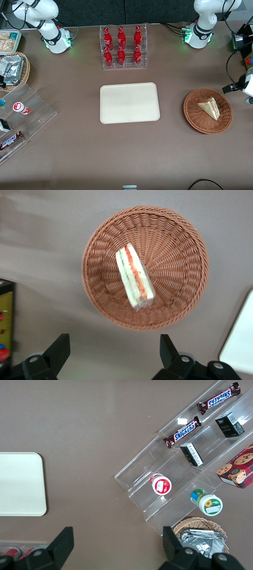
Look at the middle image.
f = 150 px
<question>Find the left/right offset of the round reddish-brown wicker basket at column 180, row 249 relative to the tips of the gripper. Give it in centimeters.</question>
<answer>14.2 centimeters right.</answer>
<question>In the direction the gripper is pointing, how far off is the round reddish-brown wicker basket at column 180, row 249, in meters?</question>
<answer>0.231 meters.</answer>
